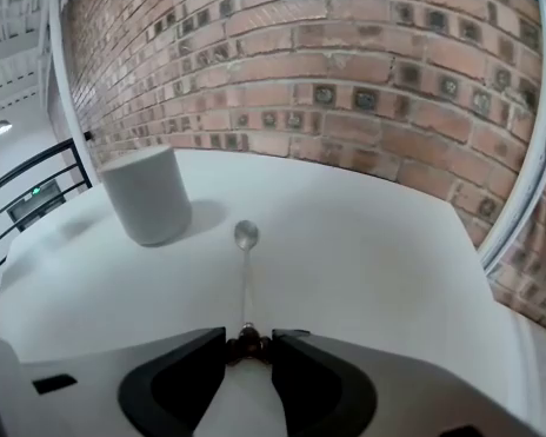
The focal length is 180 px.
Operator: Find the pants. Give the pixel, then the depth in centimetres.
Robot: The camera can't see the pants from here.
Operator: Give a pixel on a white cup, and its distance along the optical axis in centimetres.
Robot: (147,194), 14.2 cm
Operator: Find out if the spoon is farther than 8.9 cm from the camera
Robot: Yes.
Operator: Which object, the spot at (381,236) or the spot at (237,164), has more distance to the camera? Tell me briefly.
Robot: I think the spot at (237,164).
